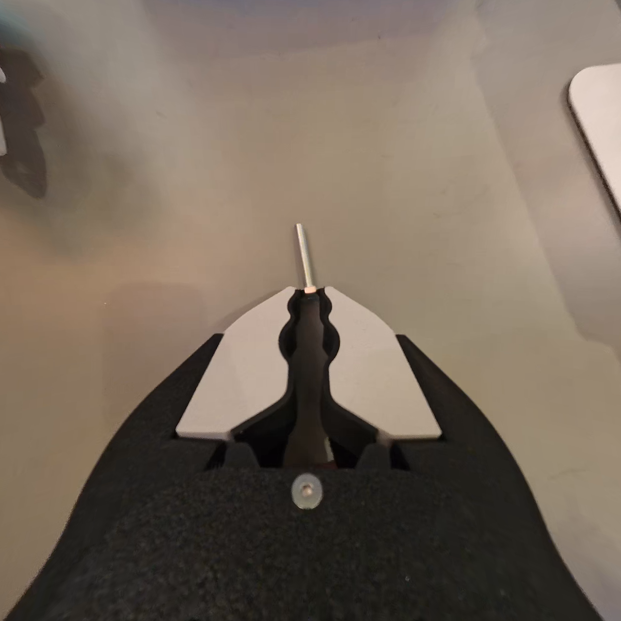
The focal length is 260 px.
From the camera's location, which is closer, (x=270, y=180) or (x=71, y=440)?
(x=71, y=440)

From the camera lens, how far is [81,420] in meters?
0.125

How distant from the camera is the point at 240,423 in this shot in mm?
65

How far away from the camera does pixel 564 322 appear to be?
0.163 metres

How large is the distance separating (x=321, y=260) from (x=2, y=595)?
207 mm

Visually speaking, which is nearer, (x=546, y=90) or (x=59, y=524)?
(x=59, y=524)

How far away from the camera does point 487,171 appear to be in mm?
178

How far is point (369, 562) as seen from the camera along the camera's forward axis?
0.134 feet

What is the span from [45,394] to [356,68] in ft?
0.884

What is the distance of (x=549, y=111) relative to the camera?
7.59 inches

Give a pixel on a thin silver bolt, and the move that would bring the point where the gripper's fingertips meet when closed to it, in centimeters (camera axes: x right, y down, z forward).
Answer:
[304,256], offset (-0.3, -2.1, 0.4)

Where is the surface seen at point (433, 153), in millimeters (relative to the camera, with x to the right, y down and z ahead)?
(83, -106, 176)

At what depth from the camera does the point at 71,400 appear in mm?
126

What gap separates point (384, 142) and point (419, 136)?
0.026m

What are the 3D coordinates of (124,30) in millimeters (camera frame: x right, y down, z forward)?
(-119, -180, 167)

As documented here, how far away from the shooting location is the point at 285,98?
17.1 centimetres

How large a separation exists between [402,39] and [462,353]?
227mm
